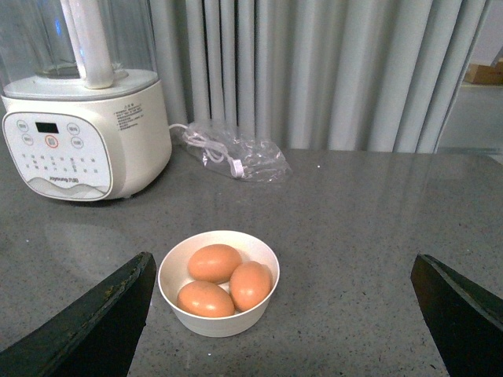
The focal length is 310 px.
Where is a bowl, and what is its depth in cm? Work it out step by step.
Location: (174, 276)
Endpoints: (174, 312), (270, 248)
Size in pixels = sqrt((270 - 174)^2 + (312 - 248)^2) = 115 px
Real size ≈ 11.7 cm
Distance from the camera = focal length * real size / size in pixels = 310 * 11.7 / 115 = 31.5 cm
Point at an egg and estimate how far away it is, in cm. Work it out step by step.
Location: (214, 262)
Endpoints: (189, 258), (236, 267)
Size in pixels = sqrt((236 - 189)^2 + (267 - 258)^2) = 48 px
Real size ≈ 5.2 cm
Distance from the camera = focal length * real size / size in pixels = 310 * 5.2 / 48 = 33.6 cm
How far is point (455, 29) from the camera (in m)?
0.560
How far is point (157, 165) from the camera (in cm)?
52.7
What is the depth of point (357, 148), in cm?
73.2
